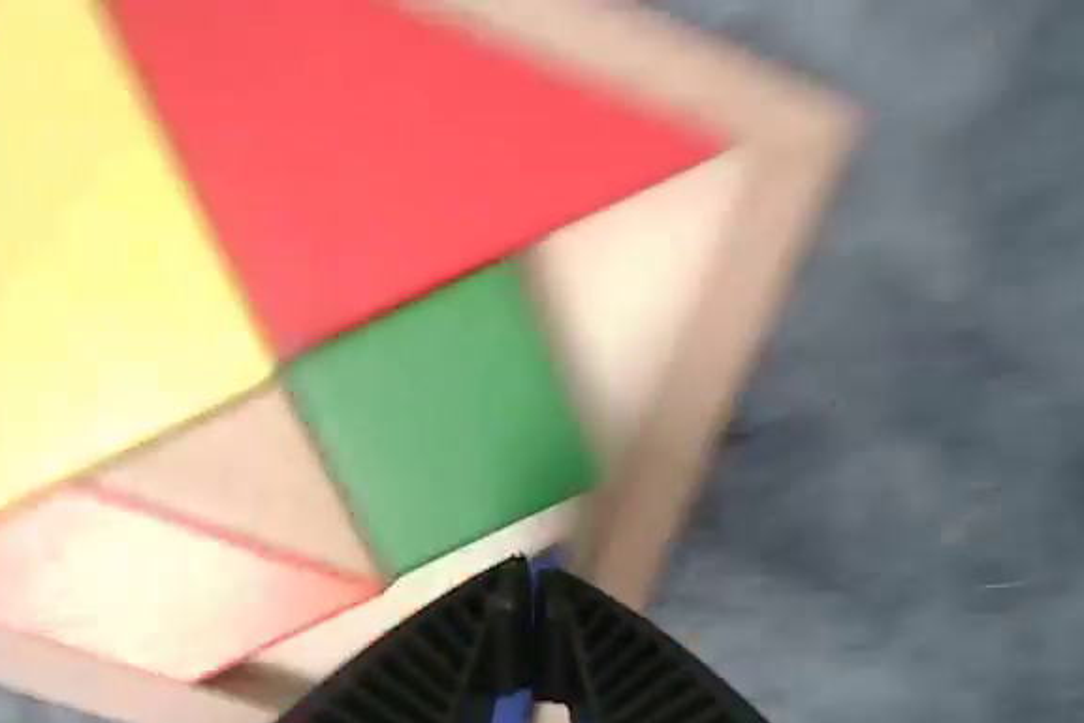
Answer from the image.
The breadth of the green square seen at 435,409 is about 4 centimeters.
